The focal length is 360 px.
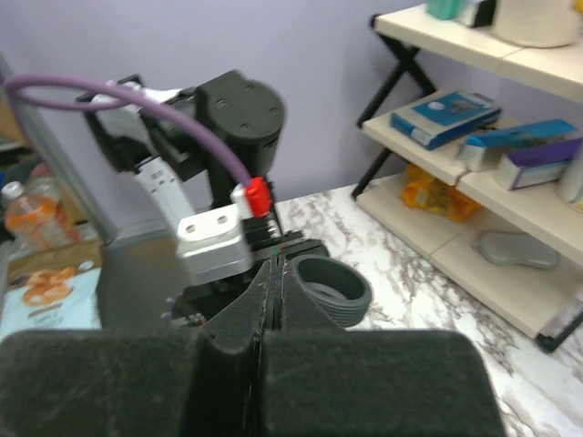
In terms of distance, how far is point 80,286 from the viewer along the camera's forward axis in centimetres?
74.0

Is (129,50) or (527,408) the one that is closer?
(527,408)

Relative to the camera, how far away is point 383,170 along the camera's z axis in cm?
95.7

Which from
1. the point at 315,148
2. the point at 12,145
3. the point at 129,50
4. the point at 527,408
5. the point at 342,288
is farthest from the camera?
the point at 12,145

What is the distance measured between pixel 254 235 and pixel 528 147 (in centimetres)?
57.5

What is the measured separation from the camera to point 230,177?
289 mm

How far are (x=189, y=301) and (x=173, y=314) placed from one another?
1.654 feet

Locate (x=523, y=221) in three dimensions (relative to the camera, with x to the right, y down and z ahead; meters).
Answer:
(0.346, 0.002, 0.534)

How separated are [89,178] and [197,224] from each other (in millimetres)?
690

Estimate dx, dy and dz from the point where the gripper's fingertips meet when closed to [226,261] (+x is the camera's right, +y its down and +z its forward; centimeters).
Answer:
(-3.4, 0.5, 6.1)

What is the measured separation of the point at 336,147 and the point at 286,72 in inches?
9.48

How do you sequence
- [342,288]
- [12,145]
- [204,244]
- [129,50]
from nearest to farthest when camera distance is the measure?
[204,244]
[342,288]
[129,50]
[12,145]

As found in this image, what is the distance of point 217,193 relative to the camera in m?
0.321

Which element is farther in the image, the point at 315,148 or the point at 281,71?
the point at 315,148

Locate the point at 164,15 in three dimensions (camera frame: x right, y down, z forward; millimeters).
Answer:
(-223, -352, 609)

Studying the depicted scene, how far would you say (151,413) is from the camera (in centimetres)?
3.0

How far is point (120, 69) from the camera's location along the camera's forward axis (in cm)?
64.8

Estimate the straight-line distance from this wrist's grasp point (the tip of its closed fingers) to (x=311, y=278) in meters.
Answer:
0.114

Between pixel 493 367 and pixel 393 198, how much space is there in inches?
16.38

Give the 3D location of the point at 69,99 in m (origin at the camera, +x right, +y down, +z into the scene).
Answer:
(-0.421, -0.227, 0.664)

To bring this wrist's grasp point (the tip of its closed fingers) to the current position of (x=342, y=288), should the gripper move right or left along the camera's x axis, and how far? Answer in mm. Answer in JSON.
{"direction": "right", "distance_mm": 39}

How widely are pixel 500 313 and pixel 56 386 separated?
0.762m

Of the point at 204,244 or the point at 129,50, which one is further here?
the point at 129,50

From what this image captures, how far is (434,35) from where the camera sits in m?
0.522

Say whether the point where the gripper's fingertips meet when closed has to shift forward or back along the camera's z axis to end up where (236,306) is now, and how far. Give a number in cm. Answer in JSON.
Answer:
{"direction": "back", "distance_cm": 5.2}

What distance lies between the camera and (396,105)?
2.714 ft

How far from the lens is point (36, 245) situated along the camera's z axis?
79.3cm
